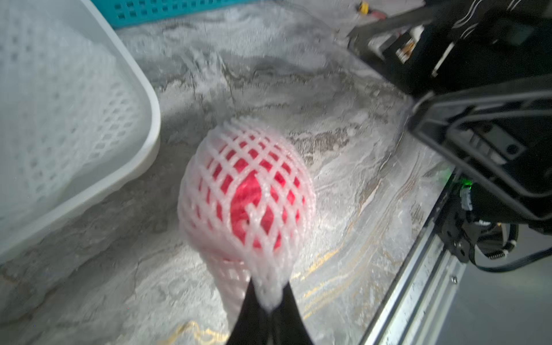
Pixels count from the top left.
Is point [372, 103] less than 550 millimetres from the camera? Yes.
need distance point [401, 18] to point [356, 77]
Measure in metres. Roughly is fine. 0.19 metres.
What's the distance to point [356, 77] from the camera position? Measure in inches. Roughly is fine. 12 inches.
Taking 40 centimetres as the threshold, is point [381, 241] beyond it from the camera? No.
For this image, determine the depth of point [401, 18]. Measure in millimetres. 130 millimetres.
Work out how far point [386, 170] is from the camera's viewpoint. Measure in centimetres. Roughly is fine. 29 centimetres.
